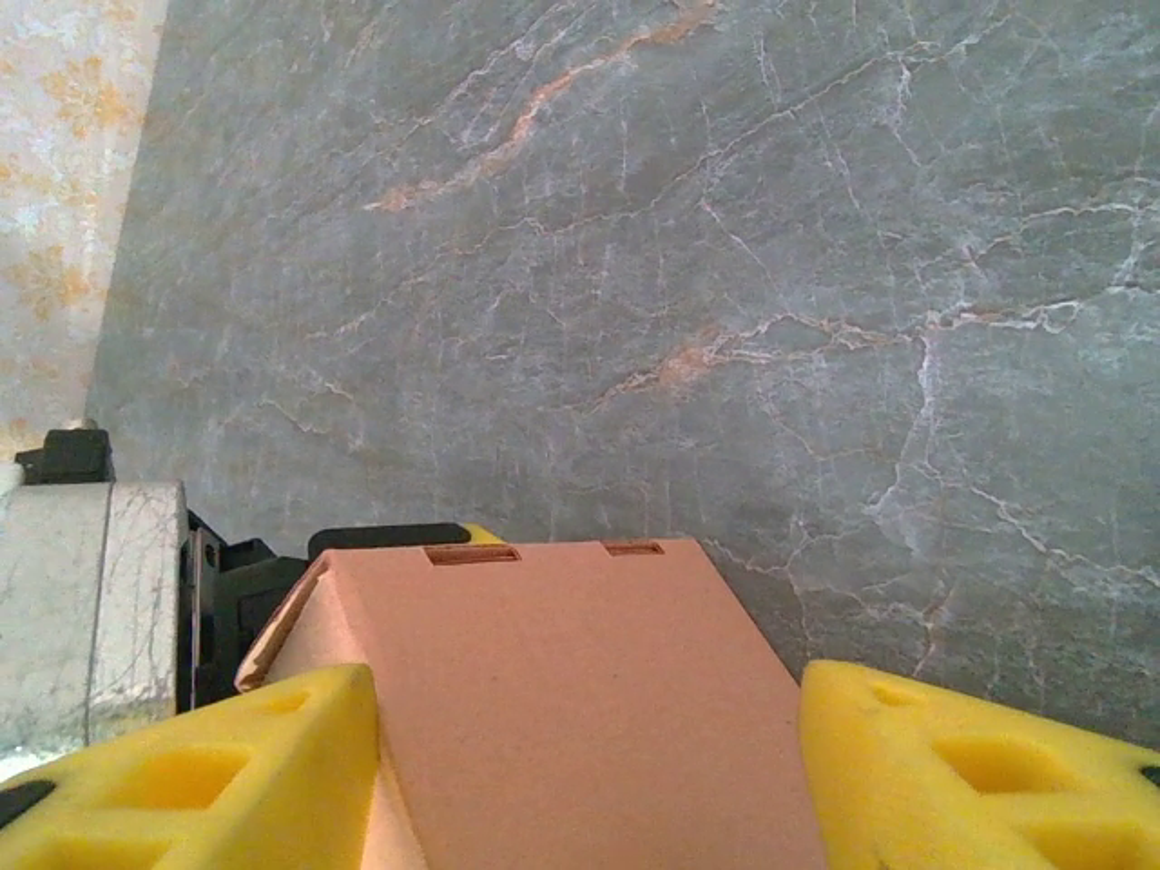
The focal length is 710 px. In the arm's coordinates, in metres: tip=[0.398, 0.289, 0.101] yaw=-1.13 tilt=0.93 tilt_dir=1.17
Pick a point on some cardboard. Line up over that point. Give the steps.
Cardboard: at (589, 707)
Where the gripper would land: (839, 642)
Gap right in the picture ≈ -0.015 m
Gap up in the picture ≈ -0.005 m
Picture right, in the arm's axes = (cos(yaw), sin(yaw)) = (cos(-1.13), sin(-1.13)) = (0.427, -0.904)
Picture up, in the arm's axes = (-sin(yaw), cos(yaw)) = (0.904, 0.427)
Move = gap right × picture right + gap up × picture up = -0.015 × (0.427, -0.904) + (-0.005) × (0.904, 0.427) = (-0.011, 0.011) m
Target = tip + move = (0.398, 0.289) + (-0.011, 0.011) = (0.387, 0.300) m
Length of the move = √((-0.011)² + 0.011²) = 0.016 m
Lined up already (within 0.02 m)? 0.016 < 0.02, so yes
